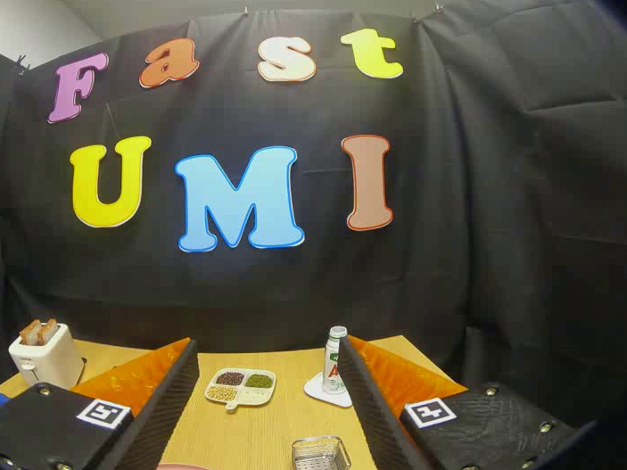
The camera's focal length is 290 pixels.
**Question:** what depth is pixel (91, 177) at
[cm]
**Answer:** Depth: 65.0 centimeters.

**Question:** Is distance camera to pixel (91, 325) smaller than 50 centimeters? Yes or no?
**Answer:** No

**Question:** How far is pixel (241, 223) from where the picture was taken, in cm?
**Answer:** Depth: 73.5 centimeters.

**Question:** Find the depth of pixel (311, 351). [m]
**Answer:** I'd estimate 0.788 meters.

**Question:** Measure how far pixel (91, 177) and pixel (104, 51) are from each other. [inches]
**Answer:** Straight line: 23.2 inches.

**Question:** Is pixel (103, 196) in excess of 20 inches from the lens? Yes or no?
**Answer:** Yes

